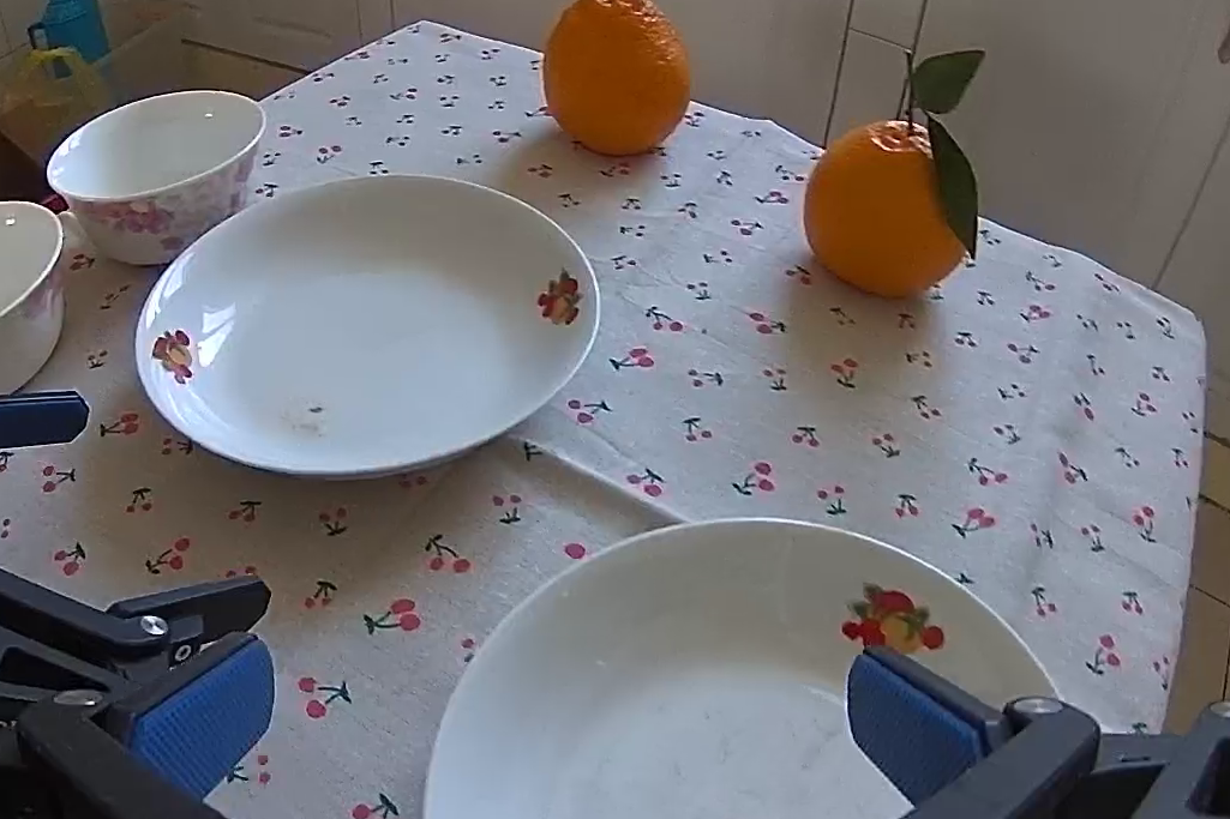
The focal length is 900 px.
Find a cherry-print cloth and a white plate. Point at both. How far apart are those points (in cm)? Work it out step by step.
Cherry-print cloth: at (1011, 427), depth ≈ 35.2 cm
White plate: at (364, 325), depth ≈ 37.6 cm
Difference in the image plane ≈ 28.2 cm
Depth difference = 37.6 - 35.2 = 2.4 cm
Straight-line distance = √(difference in the image plane² + depth difference²) = √(28.2² + 2.4²) = 28.3 cm
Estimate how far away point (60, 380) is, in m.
0.35
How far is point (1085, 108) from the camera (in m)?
0.84
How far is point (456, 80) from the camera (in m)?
0.53
